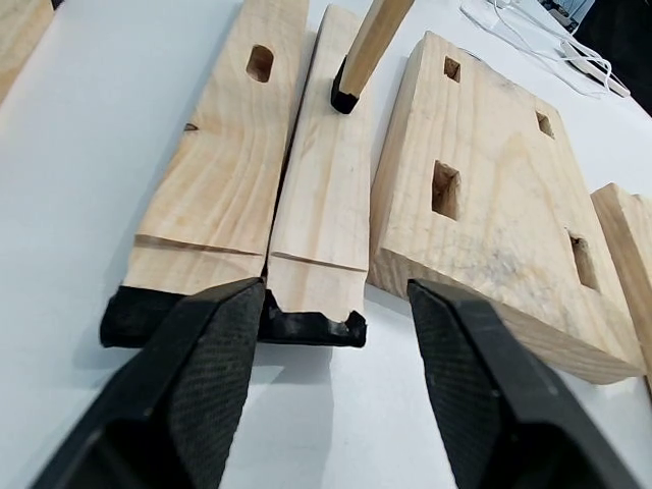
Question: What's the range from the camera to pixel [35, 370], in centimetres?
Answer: 7.6 cm

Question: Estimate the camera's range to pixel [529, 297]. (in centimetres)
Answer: 12.7 cm

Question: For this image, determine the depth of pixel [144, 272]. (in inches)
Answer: 3.3 in

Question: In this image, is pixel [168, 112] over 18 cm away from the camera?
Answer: no

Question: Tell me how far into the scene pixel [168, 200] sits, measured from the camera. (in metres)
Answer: 0.095 m

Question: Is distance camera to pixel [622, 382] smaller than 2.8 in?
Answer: no

